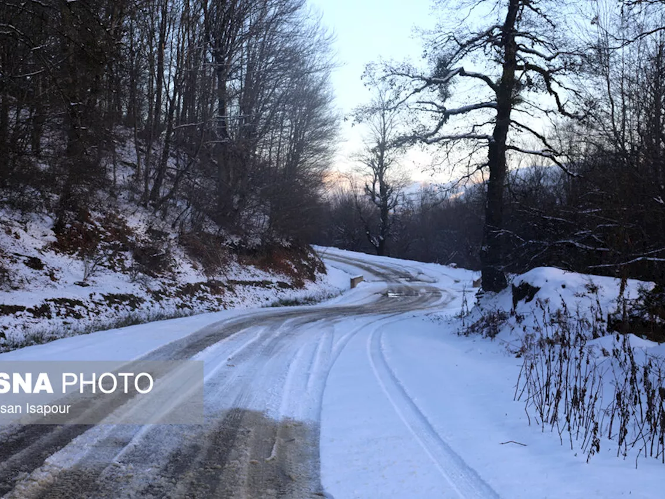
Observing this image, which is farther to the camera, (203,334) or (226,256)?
(226,256)

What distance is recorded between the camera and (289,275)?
2694 cm

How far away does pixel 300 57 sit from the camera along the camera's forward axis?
91.0 ft

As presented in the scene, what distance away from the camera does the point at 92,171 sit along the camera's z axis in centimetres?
1665

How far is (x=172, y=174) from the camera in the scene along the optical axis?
25.3 meters

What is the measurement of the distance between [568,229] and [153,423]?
34.1 feet

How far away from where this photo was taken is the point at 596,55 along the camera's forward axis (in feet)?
43.4

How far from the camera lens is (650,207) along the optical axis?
951 centimetres

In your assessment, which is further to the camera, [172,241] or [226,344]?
[172,241]

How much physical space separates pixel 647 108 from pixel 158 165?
717 inches

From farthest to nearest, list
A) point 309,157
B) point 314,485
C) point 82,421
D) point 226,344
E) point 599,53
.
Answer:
point 309,157 > point 599,53 > point 226,344 > point 82,421 > point 314,485

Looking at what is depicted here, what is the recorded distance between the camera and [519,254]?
1407 cm

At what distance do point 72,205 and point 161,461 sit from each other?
14.6 m

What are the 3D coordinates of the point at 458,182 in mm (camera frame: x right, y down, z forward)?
(3449, -1850, 14420)

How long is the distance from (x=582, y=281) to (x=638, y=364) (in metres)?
3.25

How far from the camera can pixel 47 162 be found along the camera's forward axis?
14441 mm

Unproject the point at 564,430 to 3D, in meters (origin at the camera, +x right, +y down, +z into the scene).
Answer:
(2.39, 1.87, 5.45)

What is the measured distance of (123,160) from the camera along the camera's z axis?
23662 millimetres

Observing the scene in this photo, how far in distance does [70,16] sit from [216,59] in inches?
633

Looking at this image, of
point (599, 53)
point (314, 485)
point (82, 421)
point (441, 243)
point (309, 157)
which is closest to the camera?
point (314, 485)

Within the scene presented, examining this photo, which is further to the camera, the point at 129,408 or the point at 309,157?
the point at 309,157

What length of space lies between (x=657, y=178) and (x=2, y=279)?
1356cm

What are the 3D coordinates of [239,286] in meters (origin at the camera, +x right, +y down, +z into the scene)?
(-3.87, 1.55, 21.50)
